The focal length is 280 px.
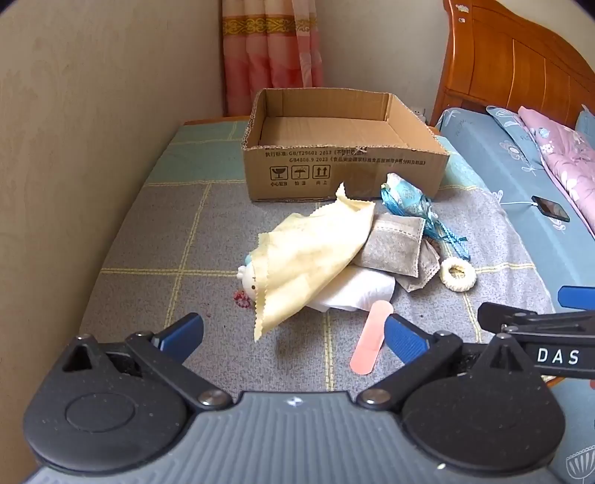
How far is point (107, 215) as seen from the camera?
297 millimetres

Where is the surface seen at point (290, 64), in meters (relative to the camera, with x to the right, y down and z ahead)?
(-0.014, -0.599, 0.749)

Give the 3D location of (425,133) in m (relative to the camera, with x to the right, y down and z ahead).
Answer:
(0.188, -0.168, 0.341)

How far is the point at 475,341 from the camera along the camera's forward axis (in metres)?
0.22

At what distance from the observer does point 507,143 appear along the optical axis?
78.9 cm

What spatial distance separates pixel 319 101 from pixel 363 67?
33.90 inches

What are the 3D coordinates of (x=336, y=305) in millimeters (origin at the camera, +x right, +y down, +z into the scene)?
(34, 44, 219)

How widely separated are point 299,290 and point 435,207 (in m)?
0.24

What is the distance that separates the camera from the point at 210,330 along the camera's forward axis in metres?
0.23

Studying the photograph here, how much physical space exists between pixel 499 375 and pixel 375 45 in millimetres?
1355

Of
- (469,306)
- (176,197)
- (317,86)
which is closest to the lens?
(469,306)

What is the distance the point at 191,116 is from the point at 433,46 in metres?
1.18

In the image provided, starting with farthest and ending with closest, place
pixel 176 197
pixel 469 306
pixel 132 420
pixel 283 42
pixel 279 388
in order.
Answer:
pixel 283 42, pixel 176 197, pixel 469 306, pixel 279 388, pixel 132 420

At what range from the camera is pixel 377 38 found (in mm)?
935

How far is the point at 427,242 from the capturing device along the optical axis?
0.26 m

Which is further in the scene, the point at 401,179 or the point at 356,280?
the point at 401,179

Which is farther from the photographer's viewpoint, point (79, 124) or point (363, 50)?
point (363, 50)

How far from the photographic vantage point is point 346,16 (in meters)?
0.86

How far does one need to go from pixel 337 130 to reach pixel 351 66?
89.0cm

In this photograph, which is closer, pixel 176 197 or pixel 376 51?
pixel 176 197

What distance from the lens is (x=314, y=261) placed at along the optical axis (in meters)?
0.23

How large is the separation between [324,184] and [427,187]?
0.14 m

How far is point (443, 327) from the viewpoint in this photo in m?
0.23
